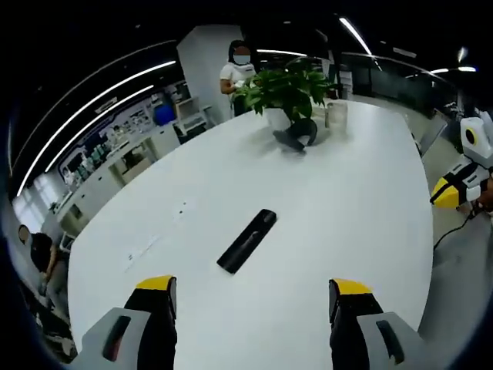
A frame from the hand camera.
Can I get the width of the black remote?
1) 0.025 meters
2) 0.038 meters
2
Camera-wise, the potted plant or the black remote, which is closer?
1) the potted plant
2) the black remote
2
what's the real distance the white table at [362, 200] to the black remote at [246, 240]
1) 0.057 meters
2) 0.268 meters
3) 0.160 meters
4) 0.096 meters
2
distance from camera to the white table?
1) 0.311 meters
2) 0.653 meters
1
